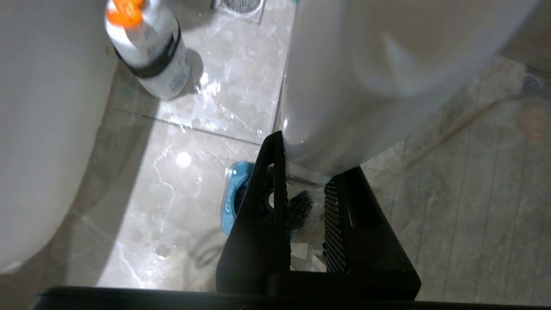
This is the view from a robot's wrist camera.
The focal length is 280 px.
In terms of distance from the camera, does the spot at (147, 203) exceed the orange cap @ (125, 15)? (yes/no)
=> Yes
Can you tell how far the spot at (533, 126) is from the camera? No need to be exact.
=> Roughly 70 cm
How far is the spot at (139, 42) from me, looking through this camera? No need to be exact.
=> Roughly 30 cm
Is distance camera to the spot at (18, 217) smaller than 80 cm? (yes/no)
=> Yes
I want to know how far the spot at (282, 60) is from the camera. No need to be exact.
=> Roughly 57 cm
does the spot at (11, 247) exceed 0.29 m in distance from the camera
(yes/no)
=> Yes
